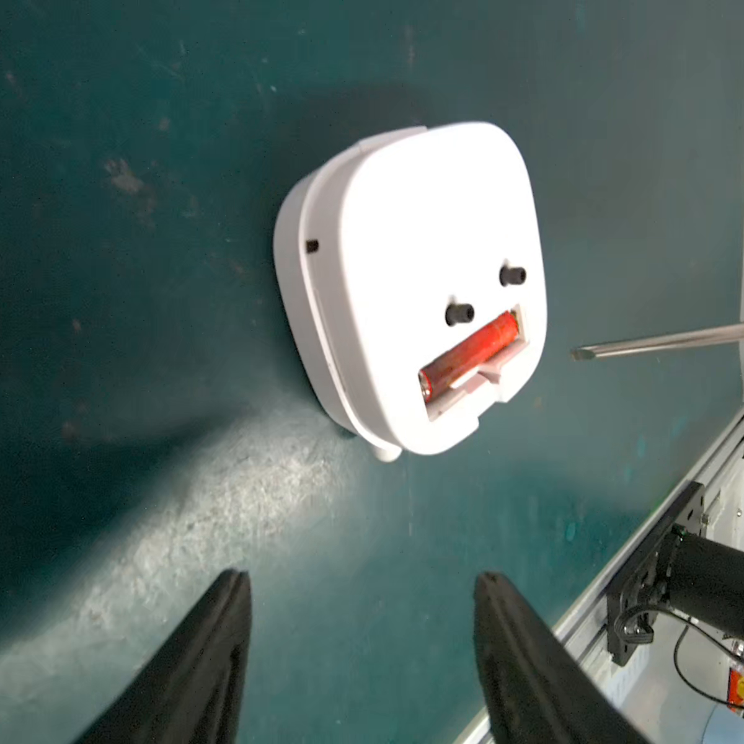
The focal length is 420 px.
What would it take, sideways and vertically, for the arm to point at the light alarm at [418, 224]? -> Right: 0.02 m, up: 0.07 m
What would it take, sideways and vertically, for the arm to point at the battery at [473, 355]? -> Right: 0.04 m, up: 0.03 m
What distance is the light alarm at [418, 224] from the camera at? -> 0.12 m
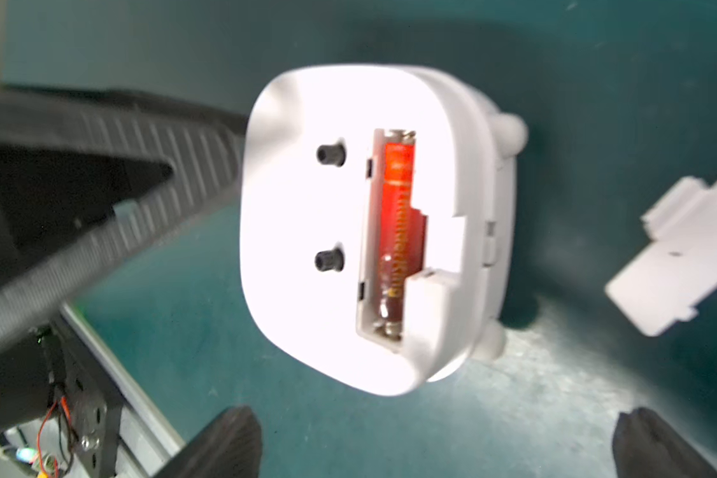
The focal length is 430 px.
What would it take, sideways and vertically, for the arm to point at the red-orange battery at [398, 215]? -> Left: 0.01 m, up: 0.03 m
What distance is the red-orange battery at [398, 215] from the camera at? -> 0.12 m
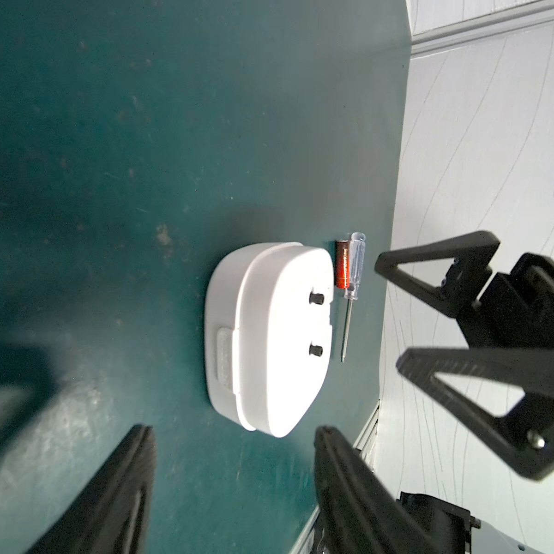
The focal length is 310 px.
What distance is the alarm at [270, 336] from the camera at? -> 0.14 m
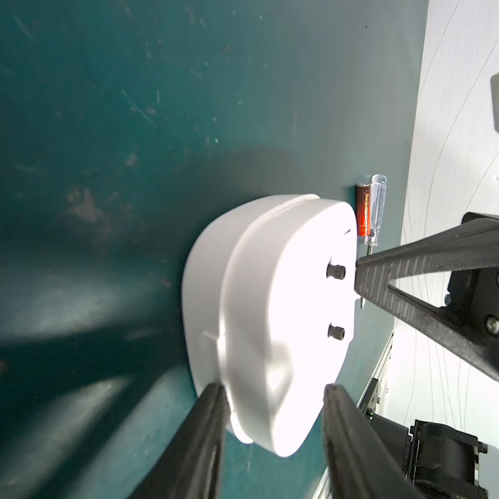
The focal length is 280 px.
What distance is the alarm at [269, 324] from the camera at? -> 0.08 m
